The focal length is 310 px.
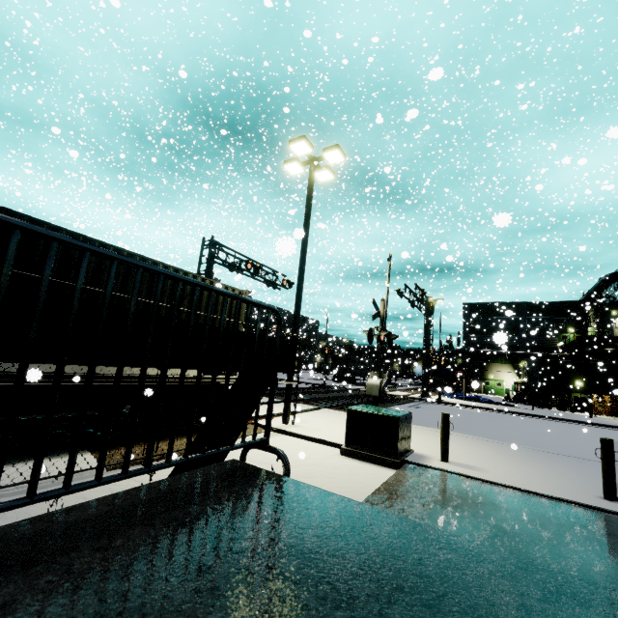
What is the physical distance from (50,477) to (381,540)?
5.76 metres

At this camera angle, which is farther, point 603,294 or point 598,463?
point 603,294

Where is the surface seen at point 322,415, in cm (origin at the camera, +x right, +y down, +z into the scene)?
(54, 439, 1271)

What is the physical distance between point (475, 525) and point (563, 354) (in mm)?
52521

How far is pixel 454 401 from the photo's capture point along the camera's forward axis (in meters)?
27.3

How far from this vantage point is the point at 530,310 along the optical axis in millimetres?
48594

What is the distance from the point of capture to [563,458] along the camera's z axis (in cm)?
941

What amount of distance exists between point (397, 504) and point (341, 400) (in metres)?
15.4

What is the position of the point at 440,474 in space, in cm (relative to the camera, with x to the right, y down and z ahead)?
(293, 368, 687)

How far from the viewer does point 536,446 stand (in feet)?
39.9

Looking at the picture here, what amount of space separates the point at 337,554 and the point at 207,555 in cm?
45

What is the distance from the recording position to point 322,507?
4.71 feet

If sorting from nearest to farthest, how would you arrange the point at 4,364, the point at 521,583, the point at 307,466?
the point at 521,583
the point at 4,364
the point at 307,466

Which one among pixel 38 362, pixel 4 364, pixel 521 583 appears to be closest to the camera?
pixel 521 583

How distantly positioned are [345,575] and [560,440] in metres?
18.1

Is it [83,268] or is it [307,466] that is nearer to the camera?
[83,268]

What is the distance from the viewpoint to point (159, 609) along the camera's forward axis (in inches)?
31.0

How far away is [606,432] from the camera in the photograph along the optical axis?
61.6 ft

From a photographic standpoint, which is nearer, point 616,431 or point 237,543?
point 237,543

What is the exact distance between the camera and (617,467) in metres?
8.89

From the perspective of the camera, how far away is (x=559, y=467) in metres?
8.24

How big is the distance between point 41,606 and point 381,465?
298 inches

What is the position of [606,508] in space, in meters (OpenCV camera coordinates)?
(5.47, 3.66, 5.68)
